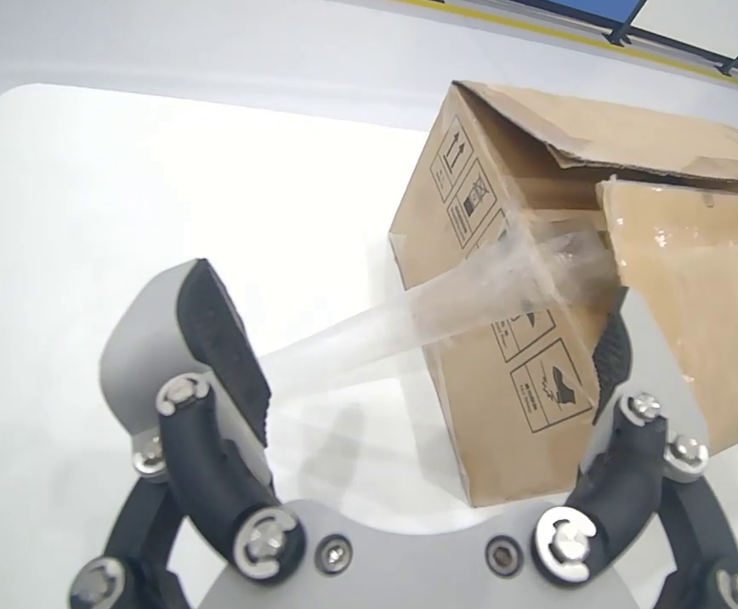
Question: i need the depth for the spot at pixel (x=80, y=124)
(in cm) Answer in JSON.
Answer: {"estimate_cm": 35.9}

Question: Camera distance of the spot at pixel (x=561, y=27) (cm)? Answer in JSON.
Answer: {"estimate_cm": 214.0}

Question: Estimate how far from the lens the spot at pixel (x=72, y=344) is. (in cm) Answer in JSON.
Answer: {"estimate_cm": 27.7}

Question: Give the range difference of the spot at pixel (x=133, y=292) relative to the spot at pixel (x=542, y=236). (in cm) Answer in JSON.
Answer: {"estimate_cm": 11.4}

